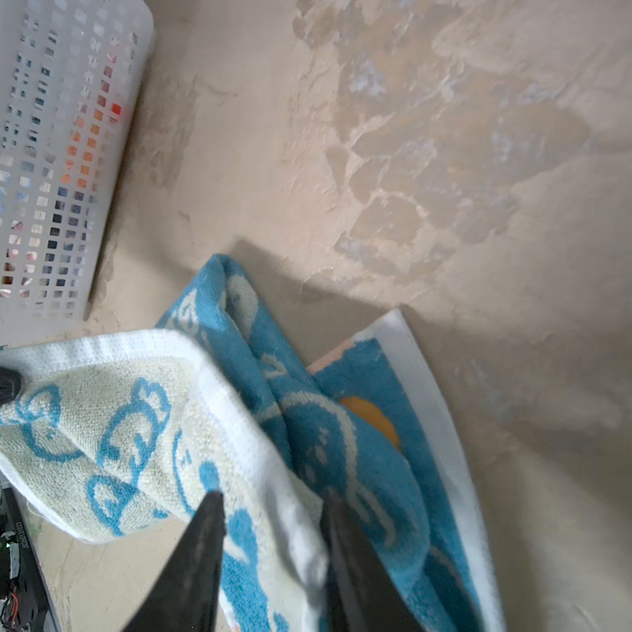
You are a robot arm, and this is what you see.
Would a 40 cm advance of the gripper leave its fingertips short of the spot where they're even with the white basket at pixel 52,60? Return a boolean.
False

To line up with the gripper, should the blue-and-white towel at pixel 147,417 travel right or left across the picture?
Right.

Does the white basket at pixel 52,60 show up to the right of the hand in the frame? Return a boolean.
False

